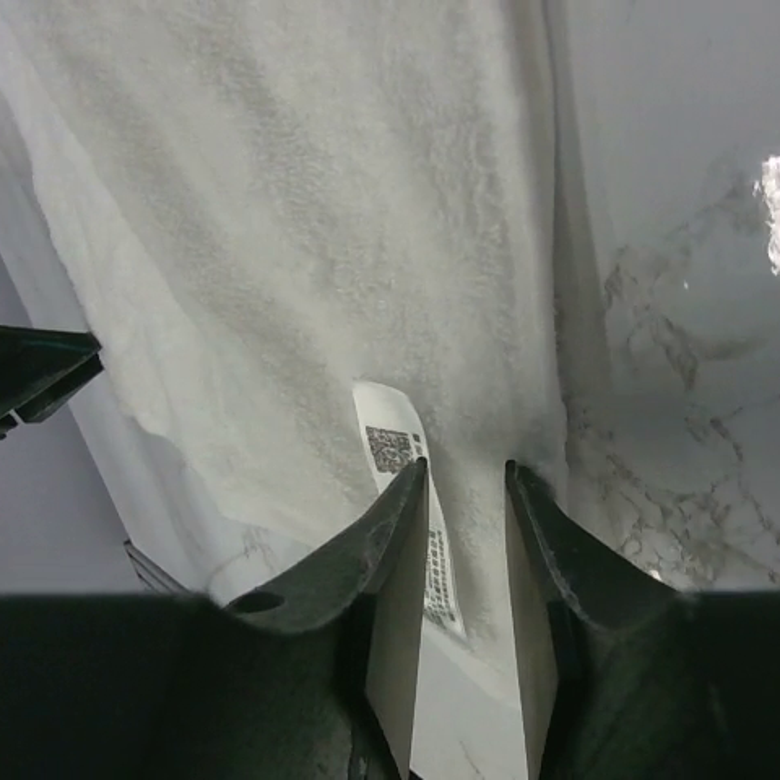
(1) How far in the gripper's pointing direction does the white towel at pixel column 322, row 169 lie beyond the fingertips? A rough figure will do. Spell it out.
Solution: seventy-one millimetres
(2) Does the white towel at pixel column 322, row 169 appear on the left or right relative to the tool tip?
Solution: left
